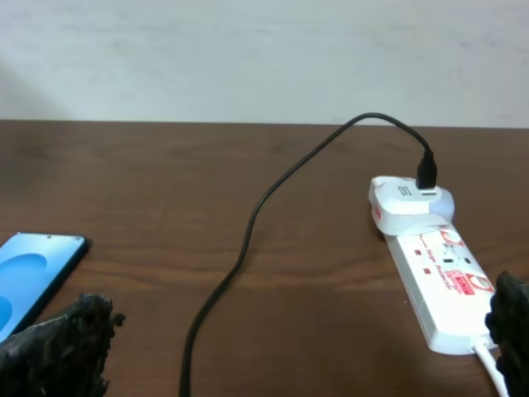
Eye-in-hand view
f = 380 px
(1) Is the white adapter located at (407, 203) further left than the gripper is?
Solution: no
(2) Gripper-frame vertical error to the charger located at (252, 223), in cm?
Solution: The gripper should go 12.5 cm down.
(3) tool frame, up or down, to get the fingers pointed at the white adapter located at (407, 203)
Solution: You'd move down.
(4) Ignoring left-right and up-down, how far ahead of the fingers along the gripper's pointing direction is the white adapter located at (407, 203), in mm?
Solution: Roughly 231 mm.
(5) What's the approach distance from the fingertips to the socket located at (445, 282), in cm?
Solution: That'd be 16.9 cm.
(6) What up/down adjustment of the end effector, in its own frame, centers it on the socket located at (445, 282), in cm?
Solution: It's 12.3 cm down in the gripper's frame.
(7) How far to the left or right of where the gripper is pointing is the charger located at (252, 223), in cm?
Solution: 3.7 cm left, approximately.
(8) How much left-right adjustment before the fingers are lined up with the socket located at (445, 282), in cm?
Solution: Should be 12.3 cm right.
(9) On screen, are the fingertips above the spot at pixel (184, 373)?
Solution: Yes.
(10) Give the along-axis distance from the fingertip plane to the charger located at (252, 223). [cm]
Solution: Approximately 26.1 cm.
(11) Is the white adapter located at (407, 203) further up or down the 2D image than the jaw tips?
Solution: In the 2D image, the white adapter located at (407, 203) appears further up.
